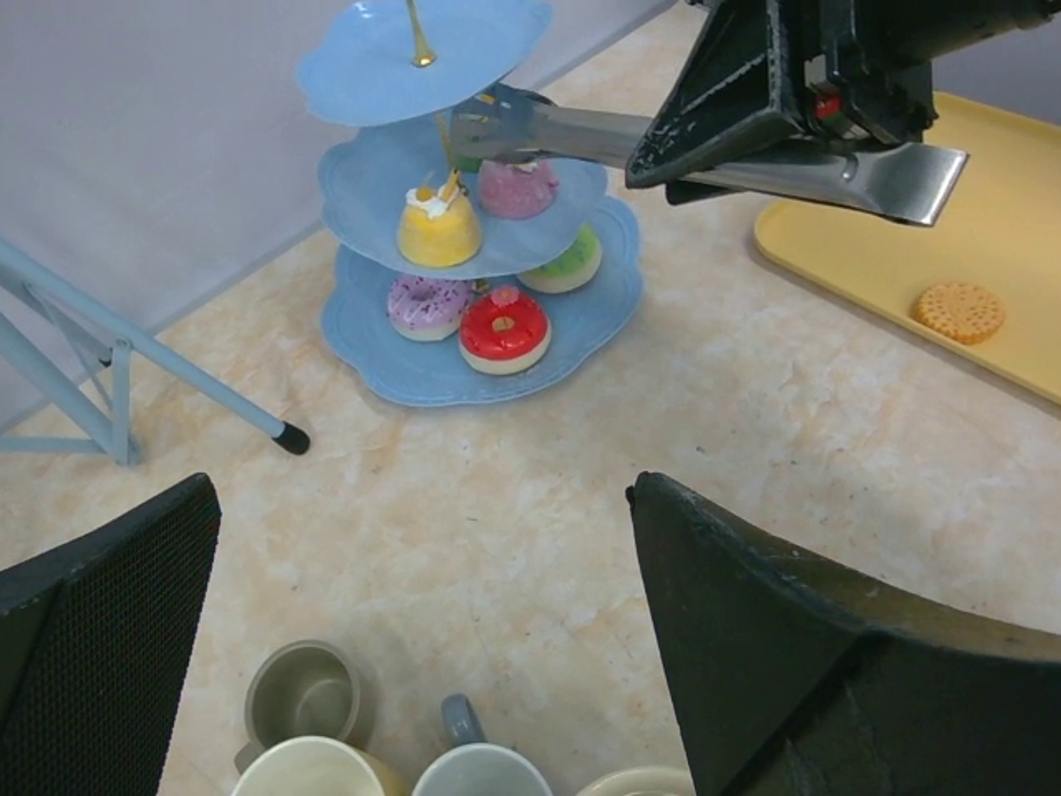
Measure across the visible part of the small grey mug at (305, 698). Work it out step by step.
True span ≈ 7.2 cm
Opposite edges: (244, 711), (369, 686)
Apparent span = √((369 − 244)² + (711 − 686)²) = 127 px
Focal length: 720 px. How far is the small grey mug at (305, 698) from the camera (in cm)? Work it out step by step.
Distance = focal length × true span / apparent span = 720 × 7.2 / 127 = 40.8 cm
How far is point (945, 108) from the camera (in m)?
0.579
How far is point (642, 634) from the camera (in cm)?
41.6
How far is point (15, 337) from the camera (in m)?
0.464
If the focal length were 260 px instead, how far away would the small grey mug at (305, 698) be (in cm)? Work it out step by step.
Distance = focal length × true span / apparent span = 260 × 7.2 / 127 = 14.7 cm
